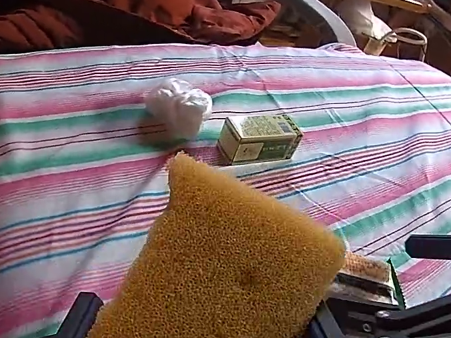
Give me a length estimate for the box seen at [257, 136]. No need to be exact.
The object referred to as the box seen at [257, 136] is roughly 3 in long.

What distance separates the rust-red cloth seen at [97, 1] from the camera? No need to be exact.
The rust-red cloth seen at [97, 1] sits 19 in from the camera.

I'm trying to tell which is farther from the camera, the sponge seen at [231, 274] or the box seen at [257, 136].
Between the sponge seen at [231, 274] and the box seen at [257, 136], the greater distance from the camera belongs to the box.

